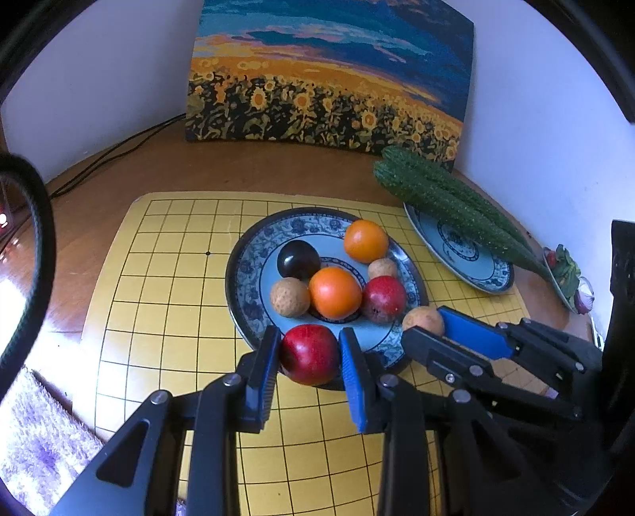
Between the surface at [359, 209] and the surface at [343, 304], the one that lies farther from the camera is the surface at [359, 209].
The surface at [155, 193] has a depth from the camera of 0.202 metres.
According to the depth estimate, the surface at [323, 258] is 0.189 metres from the camera.
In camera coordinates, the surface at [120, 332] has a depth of 0.121 metres.
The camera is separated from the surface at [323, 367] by 0.101 metres.
